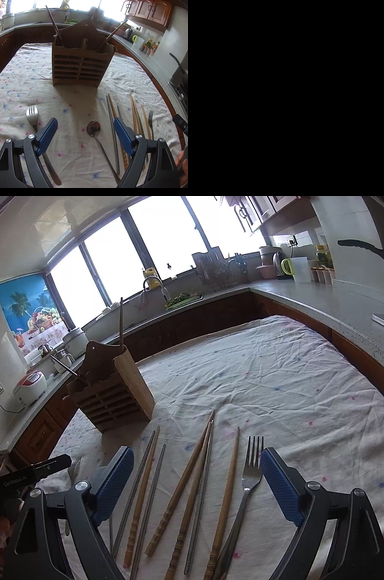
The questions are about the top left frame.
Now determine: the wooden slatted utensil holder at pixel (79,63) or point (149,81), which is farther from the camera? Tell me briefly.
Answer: The farther one is point (149,81).
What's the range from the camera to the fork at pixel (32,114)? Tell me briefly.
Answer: The fork at pixel (32,114) sits about 15.2 cm away.
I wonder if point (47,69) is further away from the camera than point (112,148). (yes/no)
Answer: Yes
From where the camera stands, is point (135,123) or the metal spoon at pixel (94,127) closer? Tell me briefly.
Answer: The metal spoon at pixel (94,127) is in front.
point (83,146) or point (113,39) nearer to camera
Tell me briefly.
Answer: Point (83,146) is in front.
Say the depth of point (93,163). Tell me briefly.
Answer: Looks like 13.8 cm.
